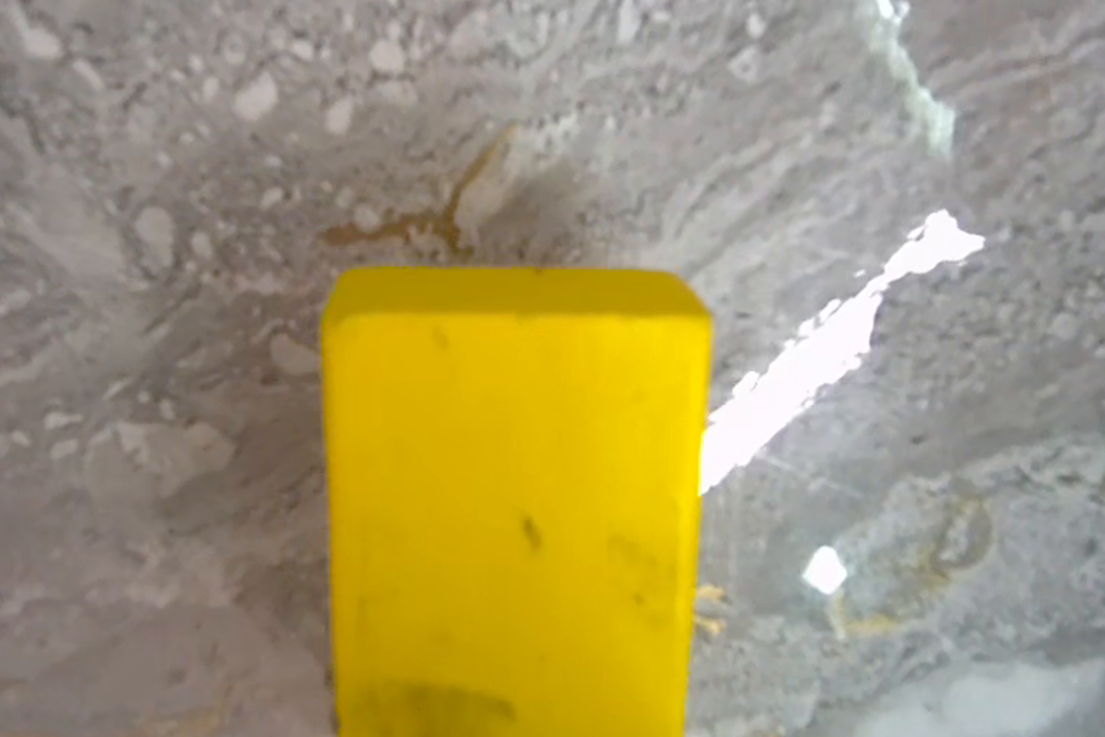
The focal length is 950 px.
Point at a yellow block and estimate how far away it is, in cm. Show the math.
Location: (512, 387)
Edge pixels: (339, 722), (682, 722)
Apparent size = 682 - 339 = 343 px
Real size ≈ 2.8 cm
Depth = focal length × real size / apparent size = 950 × 2.8 / 343 = 7.8 cm
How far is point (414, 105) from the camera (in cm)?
8.9
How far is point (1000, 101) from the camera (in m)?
0.096
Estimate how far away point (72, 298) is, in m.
0.091
